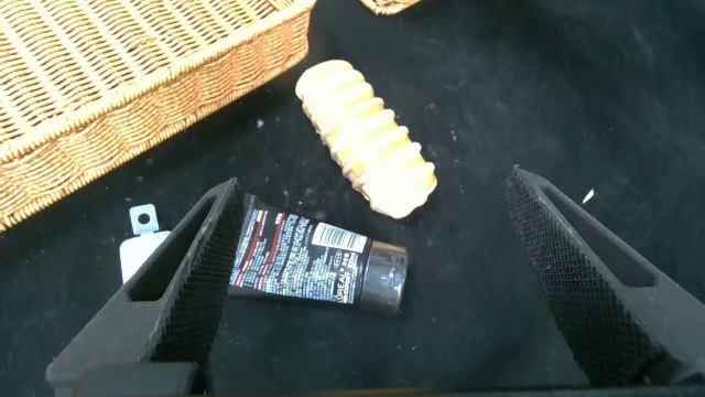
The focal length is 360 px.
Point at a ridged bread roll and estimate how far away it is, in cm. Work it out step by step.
Position in the image: (367, 138)
Opposite edges: (313, 66), (417, 208)
Span in the image = sqrt((417 - 313)^2 + (208 - 66)^2) = 176 px
Physical span ≈ 14.3 cm
Depth = focal length * physical span / span in the image = 360 * 14.3 / 176 = 29.2 cm
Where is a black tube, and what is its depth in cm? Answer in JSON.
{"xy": [314, 270], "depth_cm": 23.7}
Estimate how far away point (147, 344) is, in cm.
6.5
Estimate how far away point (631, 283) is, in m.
0.077
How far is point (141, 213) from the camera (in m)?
0.244
